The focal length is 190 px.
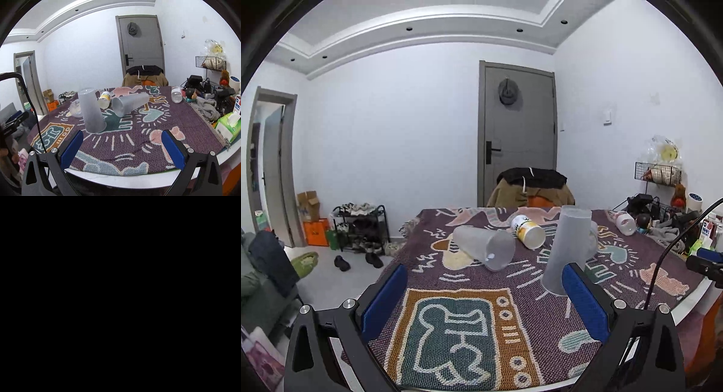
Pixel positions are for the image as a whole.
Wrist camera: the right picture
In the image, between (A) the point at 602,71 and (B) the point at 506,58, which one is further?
(B) the point at 506,58

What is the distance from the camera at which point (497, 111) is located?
172.7 cm

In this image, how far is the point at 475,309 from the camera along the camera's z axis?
0.263 m

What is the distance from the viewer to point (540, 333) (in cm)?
21.1

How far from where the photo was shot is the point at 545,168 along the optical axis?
196.6cm

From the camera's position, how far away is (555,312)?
0.249 m

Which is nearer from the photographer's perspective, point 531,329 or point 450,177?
point 531,329

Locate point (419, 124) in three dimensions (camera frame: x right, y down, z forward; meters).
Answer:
(-0.647, -0.863, 1.670)

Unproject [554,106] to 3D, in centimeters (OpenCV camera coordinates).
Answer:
(80.3, -117.3, 177.4)

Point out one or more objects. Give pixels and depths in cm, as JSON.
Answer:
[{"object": "frosted plastic cup", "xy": [568, 247], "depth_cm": 27.3}]

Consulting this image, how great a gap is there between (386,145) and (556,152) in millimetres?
1857

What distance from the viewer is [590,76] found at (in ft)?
3.573

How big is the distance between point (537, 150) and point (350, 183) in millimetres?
2145

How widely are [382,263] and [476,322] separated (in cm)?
168.6

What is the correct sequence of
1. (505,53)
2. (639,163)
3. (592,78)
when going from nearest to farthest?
(639,163) < (592,78) < (505,53)

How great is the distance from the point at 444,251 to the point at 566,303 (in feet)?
0.997

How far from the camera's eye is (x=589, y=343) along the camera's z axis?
0.575 feet

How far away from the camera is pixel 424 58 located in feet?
4.748
